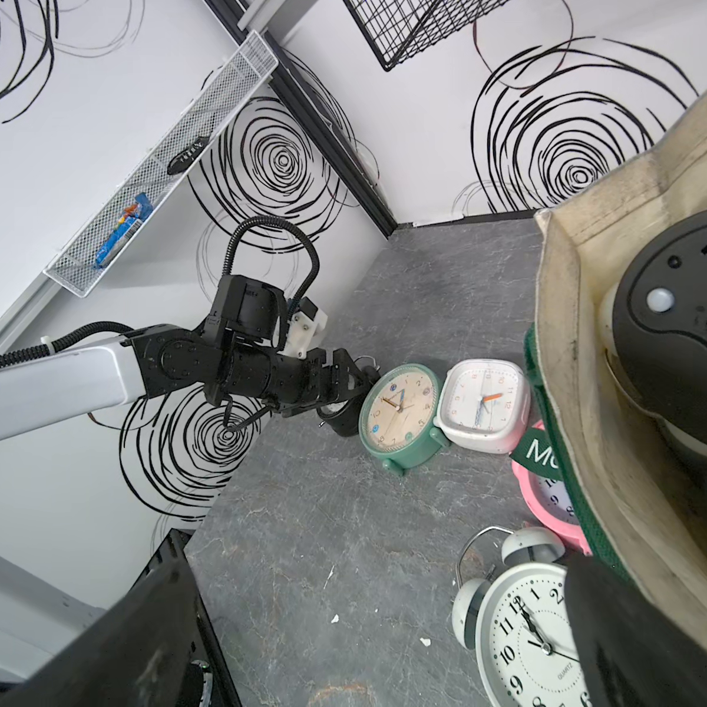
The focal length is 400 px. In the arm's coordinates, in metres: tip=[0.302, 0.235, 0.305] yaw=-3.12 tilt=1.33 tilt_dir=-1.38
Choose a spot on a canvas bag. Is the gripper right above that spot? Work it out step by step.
Canvas bag: pixel (578, 306)
Spot straight below the gripper: below the picture
Error right in the picture ≈ 0.070 m
Error up in the picture ≈ 0.142 m
Picture right, in the arm's axes = (cos(yaw), sin(yaw)) = (cos(-3.12), sin(-3.12)) = (-1.000, -0.022)
Picture up, in the arm's axes = (-sin(yaw), cos(yaw)) = (0.022, -1.000)
Move = error right × picture right + error up × picture up = 0.070 × (-1.000, -0.022) + 0.142 × (0.022, -1.000) = (-0.067, -0.144) m
Goal = tip + move = (0.302, 0.235) + (-0.067, -0.144) = (0.235, 0.091) m
Length of the move = √((-0.067)² + (-0.144)²) = 0.159 m
Lined up (within 0.02 m)? 0.159 ≥ 0.02, so no
